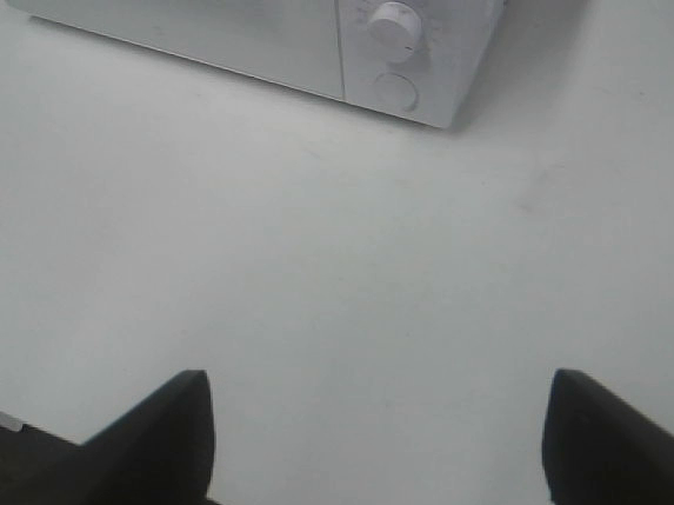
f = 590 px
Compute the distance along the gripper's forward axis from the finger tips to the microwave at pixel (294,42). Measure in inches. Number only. 15.3
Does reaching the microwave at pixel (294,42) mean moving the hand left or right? left
